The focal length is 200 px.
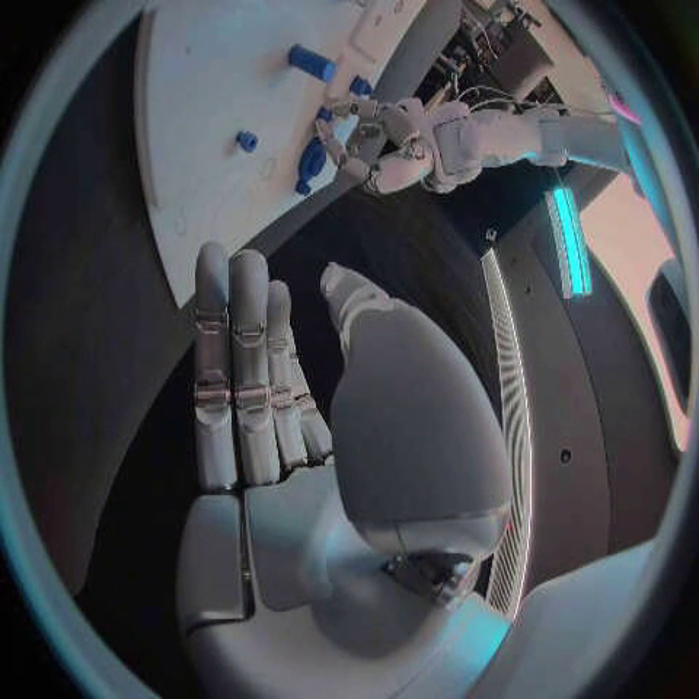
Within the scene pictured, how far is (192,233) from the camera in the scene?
0.462 feet

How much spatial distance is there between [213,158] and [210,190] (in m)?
0.027

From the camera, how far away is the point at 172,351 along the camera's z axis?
0.209m

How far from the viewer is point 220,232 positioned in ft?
0.592

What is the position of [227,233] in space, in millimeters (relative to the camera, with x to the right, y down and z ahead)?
(-138, -110, 195)

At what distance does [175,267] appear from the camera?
141mm

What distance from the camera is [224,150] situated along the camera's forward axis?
11.3 cm

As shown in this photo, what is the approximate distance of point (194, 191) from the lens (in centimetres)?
11.2

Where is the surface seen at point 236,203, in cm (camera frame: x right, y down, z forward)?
(-11.9, -12.9, 17.5)

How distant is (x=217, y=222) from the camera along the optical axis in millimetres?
166

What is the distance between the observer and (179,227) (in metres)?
0.120

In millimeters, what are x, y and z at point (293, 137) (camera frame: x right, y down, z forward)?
(-61, -205, 181)

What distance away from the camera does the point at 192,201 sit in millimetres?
118

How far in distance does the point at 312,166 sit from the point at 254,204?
109 millimetres
